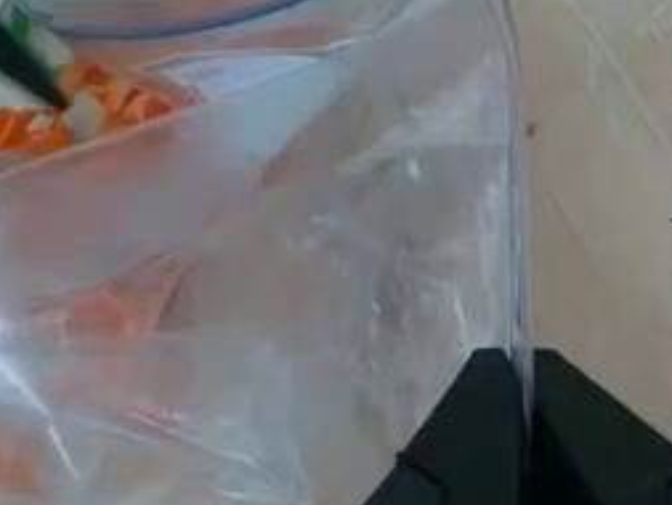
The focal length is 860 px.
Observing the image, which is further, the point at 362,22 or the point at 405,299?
the point at 362,22

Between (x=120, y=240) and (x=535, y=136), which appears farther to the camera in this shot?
(x=120, y=240)

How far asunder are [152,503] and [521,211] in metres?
0.089

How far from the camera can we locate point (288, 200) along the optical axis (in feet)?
0.607

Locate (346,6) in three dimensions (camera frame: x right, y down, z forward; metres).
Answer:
(0.003, -0.056, 0.198)

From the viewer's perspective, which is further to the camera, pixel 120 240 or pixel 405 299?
pixel 120 240

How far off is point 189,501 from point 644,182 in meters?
0.101

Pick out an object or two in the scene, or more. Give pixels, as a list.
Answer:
- clear bag [179,219]

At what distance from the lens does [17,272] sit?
0.218 metres

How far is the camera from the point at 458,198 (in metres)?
0.163

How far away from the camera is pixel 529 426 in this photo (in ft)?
0.282

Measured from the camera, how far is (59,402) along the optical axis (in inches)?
7.59

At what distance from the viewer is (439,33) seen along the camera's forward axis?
0.184 meters

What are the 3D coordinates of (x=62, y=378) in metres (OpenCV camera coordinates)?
(-0.057, 0.027, 0.195)

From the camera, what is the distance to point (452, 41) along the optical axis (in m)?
0.181

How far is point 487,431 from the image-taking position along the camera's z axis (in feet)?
0.258

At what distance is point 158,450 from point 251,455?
22 millimetres

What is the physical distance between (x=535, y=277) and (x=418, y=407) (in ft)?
0.098
